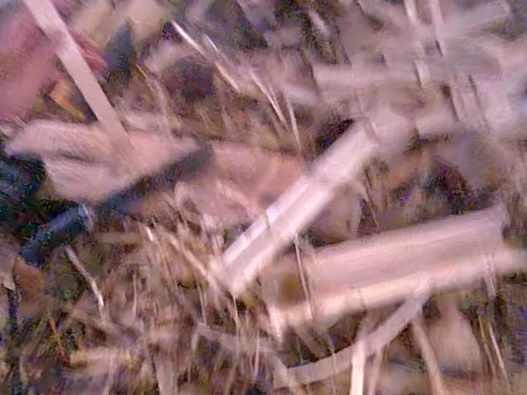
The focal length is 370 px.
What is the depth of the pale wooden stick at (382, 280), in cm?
50.0
